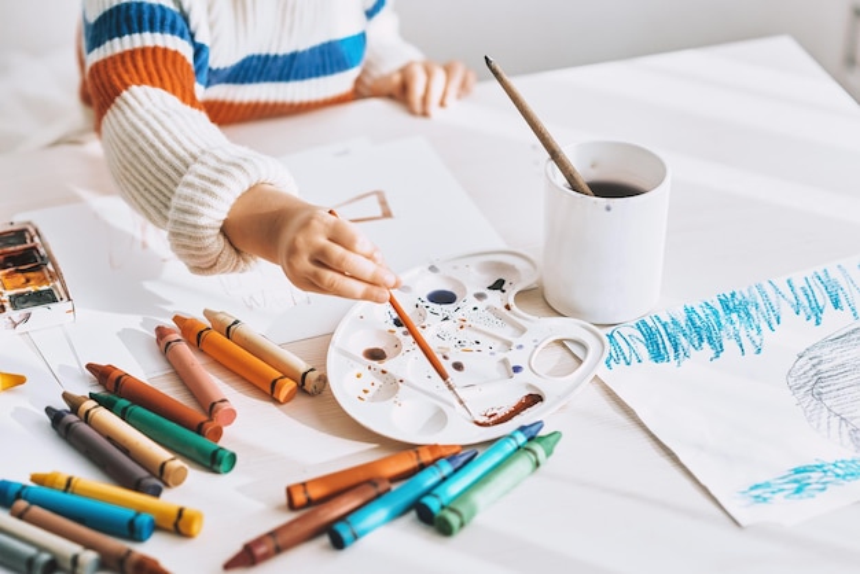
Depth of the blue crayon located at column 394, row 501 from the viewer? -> The blue crayon located at column 394, row 501 appears at a camera distance of 87.9 cm.
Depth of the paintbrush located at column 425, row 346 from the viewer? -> The paintbrush located at column 425, row 346 appears at a camera distance of 97.5 cm.
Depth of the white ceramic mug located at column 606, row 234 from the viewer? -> The white ceramic mug located at column 606, row 234 appears at a camera distance of 97.7 cm.
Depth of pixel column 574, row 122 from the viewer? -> Pixel column 574, row 122 appears at a camera distance of 125.5 cm.
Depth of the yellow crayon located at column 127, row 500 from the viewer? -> The yellow crayon located at column 127, row 500 appears at a camera distance of 88.2 cm.
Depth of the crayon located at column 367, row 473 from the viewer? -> The crayon located at column 367, row 473 appears at a camera distance of 89.6 cm.
